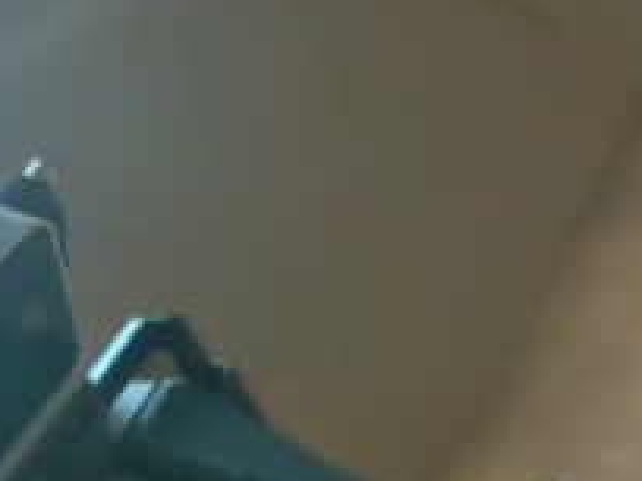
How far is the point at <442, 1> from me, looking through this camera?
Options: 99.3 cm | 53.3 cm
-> 99.3 cm
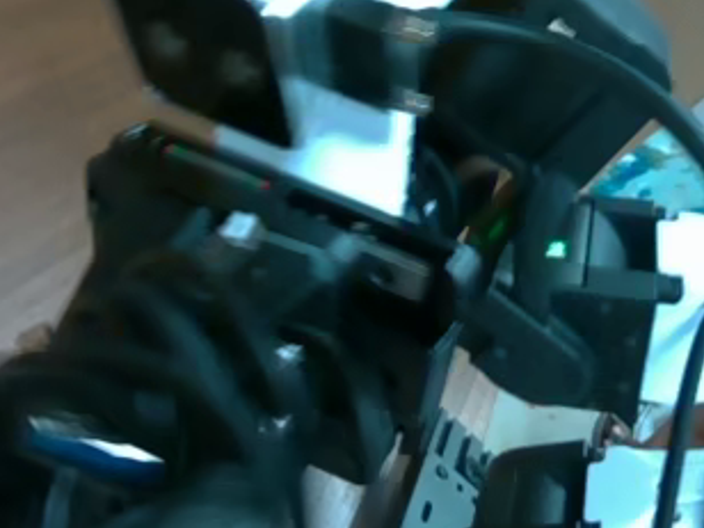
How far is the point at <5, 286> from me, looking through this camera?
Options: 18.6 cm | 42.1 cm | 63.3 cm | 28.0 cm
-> 42.1 cm
